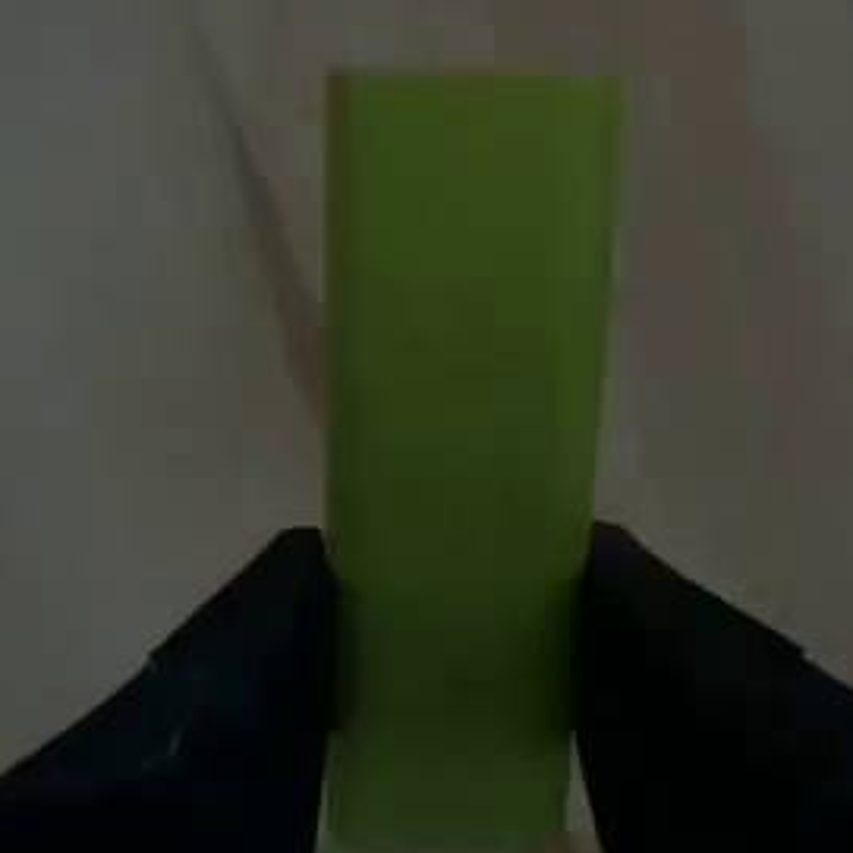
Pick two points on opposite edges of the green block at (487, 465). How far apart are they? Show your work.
Real span ≈ 2.4 cm
Edge pixels: (328, 465), (596, 465)
Span in pixels = 596 - 328 = 268 px
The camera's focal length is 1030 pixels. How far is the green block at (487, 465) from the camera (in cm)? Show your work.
Depth = focal length * real span / span in pixels = 1030 * 2.4 / 268 = 9.2 cm
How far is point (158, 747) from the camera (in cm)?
6.1
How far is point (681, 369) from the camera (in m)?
0.190
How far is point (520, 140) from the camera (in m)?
0.083
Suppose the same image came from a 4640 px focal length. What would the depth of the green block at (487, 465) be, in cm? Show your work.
Depth = focal length * real span / span in pixels = 4640 * 2.4 / 268 = 41.6 cm
